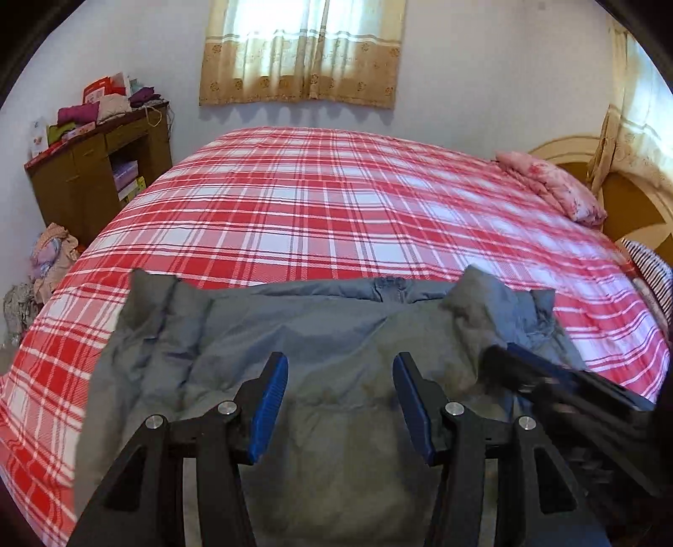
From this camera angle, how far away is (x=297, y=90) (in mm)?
1409

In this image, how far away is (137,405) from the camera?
11.0cm

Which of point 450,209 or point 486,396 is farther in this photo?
point 450,209

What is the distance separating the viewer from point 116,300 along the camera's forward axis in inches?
8.96

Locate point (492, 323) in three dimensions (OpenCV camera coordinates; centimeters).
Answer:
(9.8, 2.2, 14.4)

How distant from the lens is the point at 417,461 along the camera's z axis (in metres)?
0.102

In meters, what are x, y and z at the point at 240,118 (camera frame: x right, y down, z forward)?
(-0.759, -1.317, 1.571)

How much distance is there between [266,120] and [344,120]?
596mm

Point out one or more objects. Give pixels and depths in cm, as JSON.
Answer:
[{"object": "red plaid bed", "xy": [337, 202], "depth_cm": 44.9}, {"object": "grey padded jacket", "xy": [320, 337], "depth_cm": 15.5}]

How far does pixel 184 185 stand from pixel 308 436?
0.571 m

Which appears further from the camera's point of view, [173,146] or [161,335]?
[173,146]

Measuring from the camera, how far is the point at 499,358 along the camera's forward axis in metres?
0.118

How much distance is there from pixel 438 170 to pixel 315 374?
80.4cm

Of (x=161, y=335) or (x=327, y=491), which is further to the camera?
(x=161, y=335)

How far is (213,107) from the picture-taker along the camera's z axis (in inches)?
57.39

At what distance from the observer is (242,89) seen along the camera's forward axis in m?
1.358

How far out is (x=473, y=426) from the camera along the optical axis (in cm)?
6.1

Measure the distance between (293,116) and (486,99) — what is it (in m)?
1.582
